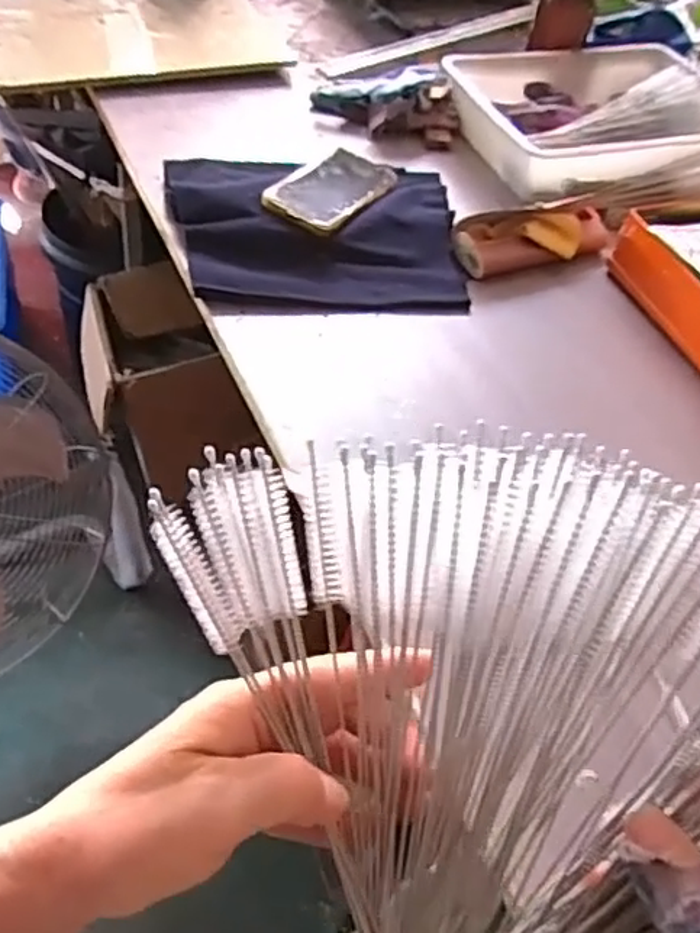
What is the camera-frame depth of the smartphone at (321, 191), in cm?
81.5
